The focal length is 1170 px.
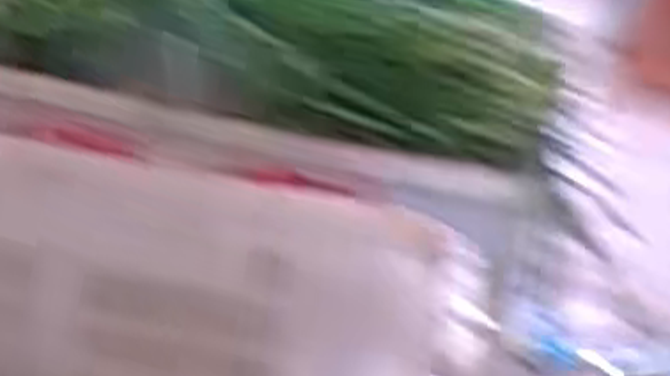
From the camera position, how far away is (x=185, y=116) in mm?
1001

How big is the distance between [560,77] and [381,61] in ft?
0.670

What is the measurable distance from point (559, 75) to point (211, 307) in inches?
16.48

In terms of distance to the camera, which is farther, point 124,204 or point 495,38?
point 495,38

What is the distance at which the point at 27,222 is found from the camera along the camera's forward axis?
990mm

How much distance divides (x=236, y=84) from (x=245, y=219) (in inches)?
6.01

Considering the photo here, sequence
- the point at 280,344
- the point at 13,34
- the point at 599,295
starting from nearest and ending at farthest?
the point at 280,344 → the point at 13,34 → the point at 599,295

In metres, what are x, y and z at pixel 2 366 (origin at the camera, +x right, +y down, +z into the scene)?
(-0.300, 0.161, 1.041)

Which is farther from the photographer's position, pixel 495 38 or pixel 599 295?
pixel 599 295

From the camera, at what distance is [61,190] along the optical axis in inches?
38.13

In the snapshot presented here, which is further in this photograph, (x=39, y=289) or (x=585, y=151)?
(x=585, y=151)

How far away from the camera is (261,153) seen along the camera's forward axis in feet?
3.302

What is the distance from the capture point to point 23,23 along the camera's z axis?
105.0cm

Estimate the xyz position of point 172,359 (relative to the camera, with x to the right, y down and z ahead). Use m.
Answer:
(-0.138, 0.145, 0.989)

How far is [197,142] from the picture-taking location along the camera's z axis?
1005 mm

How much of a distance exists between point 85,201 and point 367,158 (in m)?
0.236

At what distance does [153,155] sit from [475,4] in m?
0.339

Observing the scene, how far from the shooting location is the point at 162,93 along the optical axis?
1.014 metres

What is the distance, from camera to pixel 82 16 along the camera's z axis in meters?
1.026

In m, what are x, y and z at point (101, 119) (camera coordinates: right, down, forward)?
(-0.205, -0.060, 1.024)

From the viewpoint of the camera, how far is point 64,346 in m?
1.014

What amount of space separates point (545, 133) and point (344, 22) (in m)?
0.205

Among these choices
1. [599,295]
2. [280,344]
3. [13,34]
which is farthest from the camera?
[599,295]
